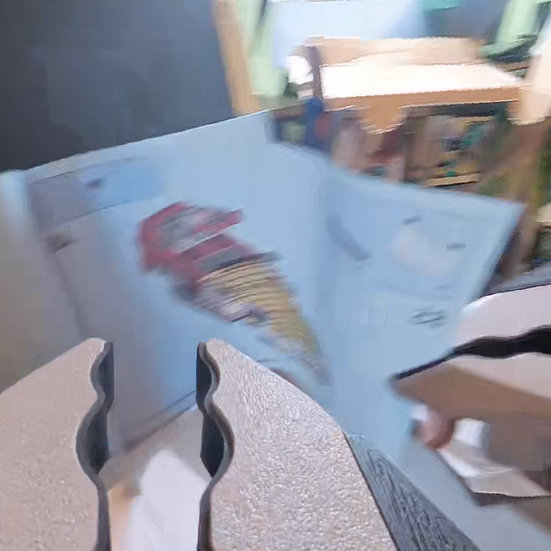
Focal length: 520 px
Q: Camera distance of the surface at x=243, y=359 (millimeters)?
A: 116 mm.
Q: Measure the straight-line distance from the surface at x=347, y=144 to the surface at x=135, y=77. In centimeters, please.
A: 27.8 cm.
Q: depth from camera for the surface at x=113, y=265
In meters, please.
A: 0.227 m.
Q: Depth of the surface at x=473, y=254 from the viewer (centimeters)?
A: 18.8 cm.
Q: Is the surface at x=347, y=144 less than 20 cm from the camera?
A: No.
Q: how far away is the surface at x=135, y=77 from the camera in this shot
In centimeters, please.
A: 26.4 cm.
